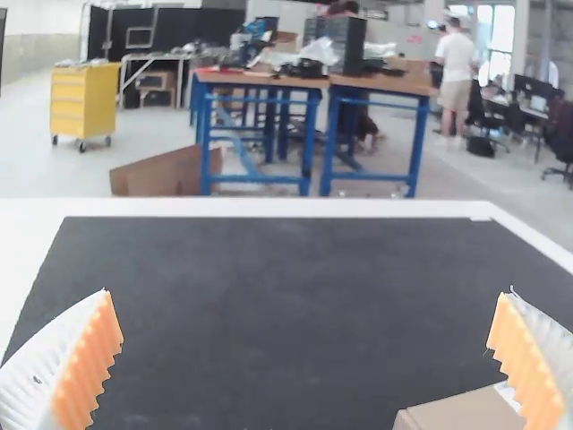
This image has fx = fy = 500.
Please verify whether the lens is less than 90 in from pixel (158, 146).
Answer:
no
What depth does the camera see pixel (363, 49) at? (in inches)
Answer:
about 109.8 in
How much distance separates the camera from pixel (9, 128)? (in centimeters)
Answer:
about 463.5 cm
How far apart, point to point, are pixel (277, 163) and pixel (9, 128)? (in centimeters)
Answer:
about 339.4 cm
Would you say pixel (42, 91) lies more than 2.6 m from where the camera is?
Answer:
yes
